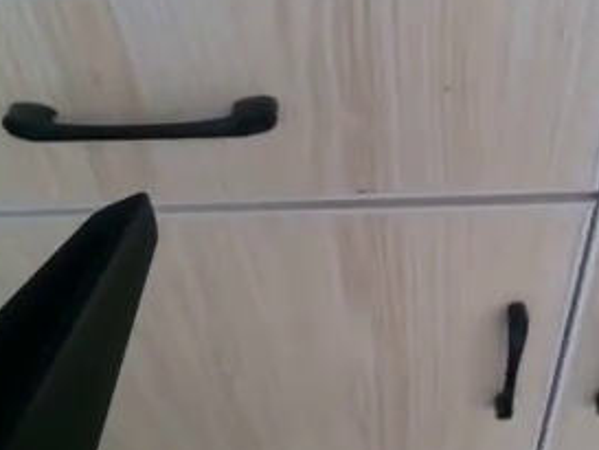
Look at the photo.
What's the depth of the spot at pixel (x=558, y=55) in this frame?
Approx. 33.9 cm
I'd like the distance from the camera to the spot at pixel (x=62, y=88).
Approx. 35.9 cm
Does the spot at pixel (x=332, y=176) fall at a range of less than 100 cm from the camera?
Yes
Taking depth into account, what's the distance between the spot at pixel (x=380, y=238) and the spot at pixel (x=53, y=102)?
Approx. 19.5 cm
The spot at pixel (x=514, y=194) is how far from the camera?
Approx. 41.1 cm
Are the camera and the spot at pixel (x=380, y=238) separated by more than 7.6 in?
Yes
